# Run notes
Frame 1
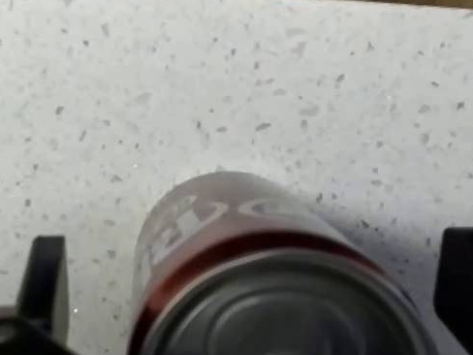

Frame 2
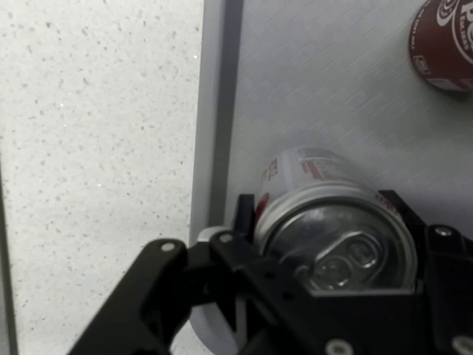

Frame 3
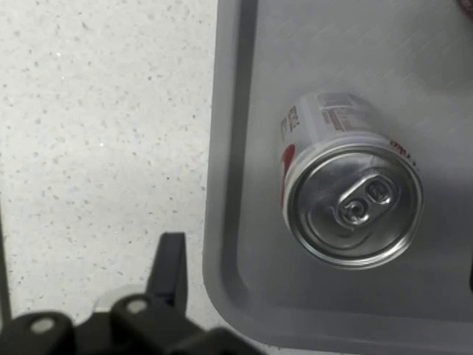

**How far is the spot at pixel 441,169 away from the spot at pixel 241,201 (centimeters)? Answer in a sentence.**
A string stretched from the spot at pixel 441,169 to the spot at pixel 241,201 would measure 11.7 centimeters.

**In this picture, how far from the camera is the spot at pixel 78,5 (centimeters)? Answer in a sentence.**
The spot at pixel 78,5 has a depth from the camera of 29.1 centimeters.

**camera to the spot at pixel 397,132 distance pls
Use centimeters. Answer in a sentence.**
From the lens, the spot at pixel 397,132 is about 30.7 centimeters away.

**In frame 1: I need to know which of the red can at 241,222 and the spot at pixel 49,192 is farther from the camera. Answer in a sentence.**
Of the red can at 241,222 and the spot at pixel 49,192, the camera is farther from the spot at pixel 49,192.

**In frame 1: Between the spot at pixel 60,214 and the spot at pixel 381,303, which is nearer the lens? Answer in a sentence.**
From the camera's viewpoint, the closer of the spot at pixel 381,303 and the spot at pixel 60,214 is the spot at pixel 381,303.

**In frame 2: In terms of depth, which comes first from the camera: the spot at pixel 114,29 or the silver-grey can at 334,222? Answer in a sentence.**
Out of the spot at pixel 114,29 and the silver-grey can at 334,222, closest to the camera is the silver-grey can at 334,222.

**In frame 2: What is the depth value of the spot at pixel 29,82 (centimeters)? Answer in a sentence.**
The distance from the camera to the spot at pixel 29,82 is 22.8 centimeters.

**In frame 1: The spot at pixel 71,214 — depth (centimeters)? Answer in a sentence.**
The range from the camera to the spot at pixel 71,214 is 23.1 centimeters.

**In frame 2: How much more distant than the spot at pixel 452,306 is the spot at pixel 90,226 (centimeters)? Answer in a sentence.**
How much farther the spot at pixel 90,226 is than the spot at pixel 452,306 from the camera: 16.9 centimeters.

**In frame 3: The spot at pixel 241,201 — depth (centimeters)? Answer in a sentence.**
The camera is separated from the spot at pixel 241,201 by 32.1 centimeters.

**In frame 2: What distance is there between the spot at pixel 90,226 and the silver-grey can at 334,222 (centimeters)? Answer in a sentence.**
In the real scene, the spot at pixel 90,226 and the silver-grey can at 334,222 are separated by 18.6 centimeters, point to point.

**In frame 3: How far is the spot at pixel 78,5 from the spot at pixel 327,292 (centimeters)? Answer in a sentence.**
distance from the spot at pixel 78,5 to the spot at pixel 327,292 is roughly 22.5 centimeters

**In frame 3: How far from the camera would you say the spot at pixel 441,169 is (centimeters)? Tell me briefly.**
The spot at pixel 441,169 sits 31.3 centimeters from the camera.

